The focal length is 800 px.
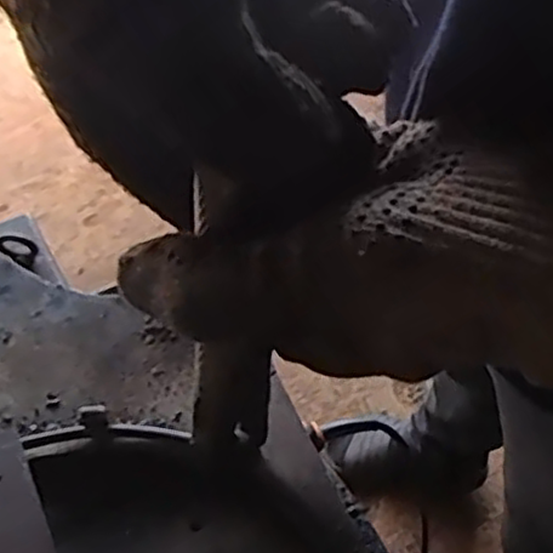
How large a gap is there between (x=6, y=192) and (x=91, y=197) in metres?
0.20

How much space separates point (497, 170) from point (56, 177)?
1.54 metres

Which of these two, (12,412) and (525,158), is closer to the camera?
(525,158)

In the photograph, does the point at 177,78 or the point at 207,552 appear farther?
the point at 207,552

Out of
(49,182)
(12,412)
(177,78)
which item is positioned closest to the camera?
(177,78)

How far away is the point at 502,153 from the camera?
221 mm

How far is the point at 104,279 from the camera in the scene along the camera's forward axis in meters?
1.45

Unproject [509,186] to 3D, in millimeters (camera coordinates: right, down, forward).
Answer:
(63, -24, 213)

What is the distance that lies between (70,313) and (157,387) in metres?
0.06

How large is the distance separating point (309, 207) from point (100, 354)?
0.551ft

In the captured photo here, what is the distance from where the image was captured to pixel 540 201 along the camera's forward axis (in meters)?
0.21

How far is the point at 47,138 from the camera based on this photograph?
1.77 metres

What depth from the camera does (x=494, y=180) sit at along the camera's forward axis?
21.5 cm

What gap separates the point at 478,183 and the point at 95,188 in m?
1.47

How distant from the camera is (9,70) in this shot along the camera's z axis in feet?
6.50

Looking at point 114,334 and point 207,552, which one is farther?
point 114,334

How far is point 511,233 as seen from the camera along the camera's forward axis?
20.4 centimetres

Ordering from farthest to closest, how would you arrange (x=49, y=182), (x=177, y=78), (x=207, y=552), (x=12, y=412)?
(x=49, y=182) → (x=12, y=412) → (x=207, y=552) → (x=177, y=78)

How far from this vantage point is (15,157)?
175.8cm

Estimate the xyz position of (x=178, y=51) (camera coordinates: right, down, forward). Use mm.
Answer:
(-21, -50, 186)

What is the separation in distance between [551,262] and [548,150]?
38 mm

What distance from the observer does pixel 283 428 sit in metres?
0.33

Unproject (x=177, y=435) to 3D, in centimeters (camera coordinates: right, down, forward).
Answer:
(-3.9, 6.4, 31.8)
